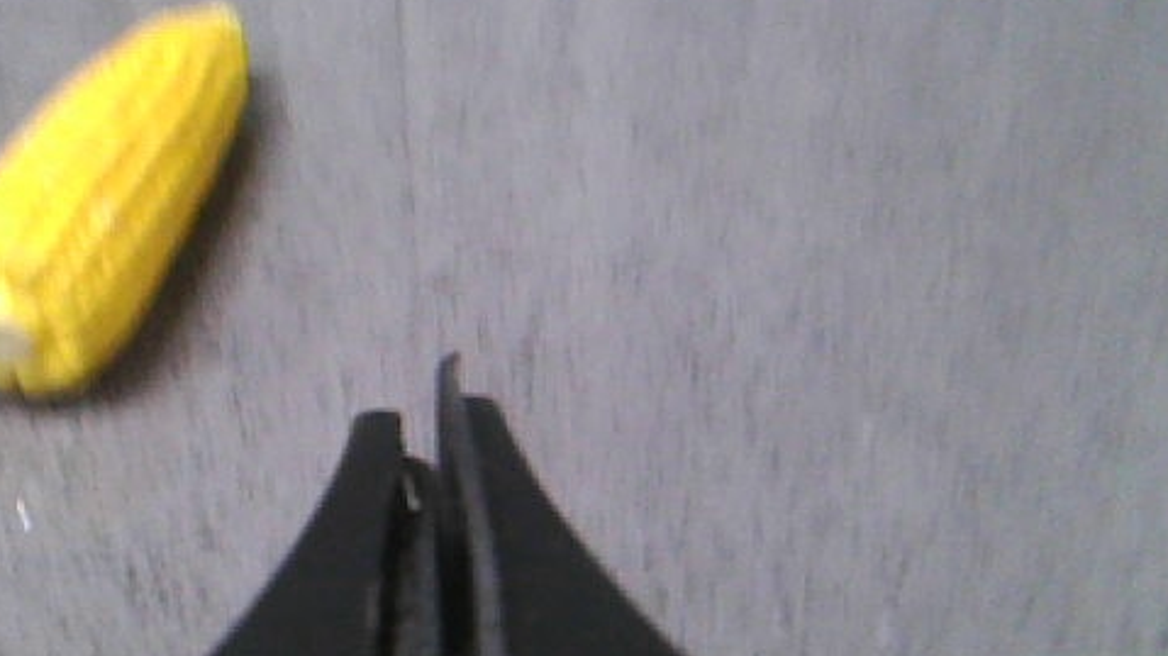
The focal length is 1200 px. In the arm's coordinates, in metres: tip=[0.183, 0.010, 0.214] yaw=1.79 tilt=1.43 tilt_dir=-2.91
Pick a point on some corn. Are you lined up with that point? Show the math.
Corn: pixel (49, 259)
Where the gripper would land, going straight down: below the image
Error right in the image ≈ -0.090 m
Error up in the image ≈ 0.144 m
Image right, in the arm's axes = (cos(yaw), sin(yaw)) = (cos(1.79), sin(1.79)) = (-0.217, 0.976)
Image up, in the arm's axes = (-sin(yaw), cos(yaw)) = (-0.976, -0.217)
Move = error right × image right + error up × image up = -0.090 × (-0.217, 0.976) + 0.144 × (-0.976, -0.217) = (-0.121, -0.119) m
Goal = tip + move = (0.183, 0.010) + (-0.121, -0.119) = (0.062, -0.109) m
Length of the move = √((-0.121)² + (-0.119)²) = 0.170 m
Lined up (within 0.02 m)? 0.170 ≥ 0.02, so no
